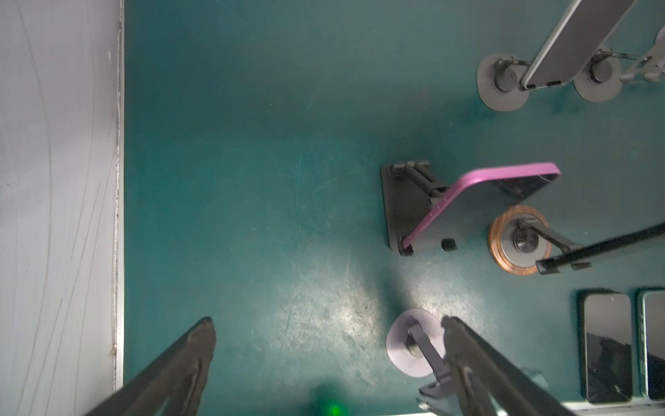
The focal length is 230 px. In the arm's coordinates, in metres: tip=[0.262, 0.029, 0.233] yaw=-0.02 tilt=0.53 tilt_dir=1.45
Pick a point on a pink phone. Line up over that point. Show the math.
Pink phone: at (485, 201)
Spot straight below the gripper: (316, 251)
Offset right in the picture: about 0.131 m
Offset up in the picture: about 0.055 m
Picture right, in the arm's axes = (cos(yaw), sin(yaw)) = (cos(-0.02), sin(-0.02)) = (1.000, -0.020)
Picture up, in the arm's axes = (-sin(yaw), cos(yaw)) = (0.020, 1.000)
Move = offset right * picture right + offset up * picture up = 0.131 * (1.000, -0.020) + 0.055 * (0.020, 1.000) = (0.132, 0.052) m
New position = tip + move = (0.262, 0.029) + (0.132, 0.052) = (0.394, 0.081) m
Distance to move = sqrt(0.132^2 + 0.052^2) = 0.142 m
Lined up already (within 0.02 m)? 0.142 >= 0.02, so no
